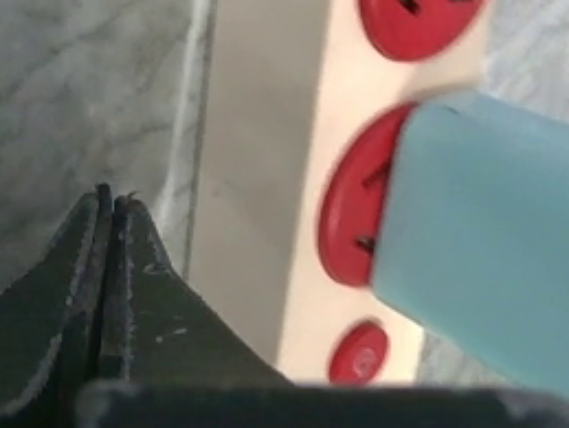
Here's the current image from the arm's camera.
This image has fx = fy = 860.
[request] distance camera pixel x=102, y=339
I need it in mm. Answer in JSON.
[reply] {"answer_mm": 89}
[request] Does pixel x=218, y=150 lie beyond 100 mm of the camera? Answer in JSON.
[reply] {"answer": true}
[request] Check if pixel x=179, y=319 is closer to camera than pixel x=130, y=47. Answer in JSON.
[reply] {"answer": true}
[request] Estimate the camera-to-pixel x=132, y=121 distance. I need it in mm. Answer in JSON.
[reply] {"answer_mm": 155}
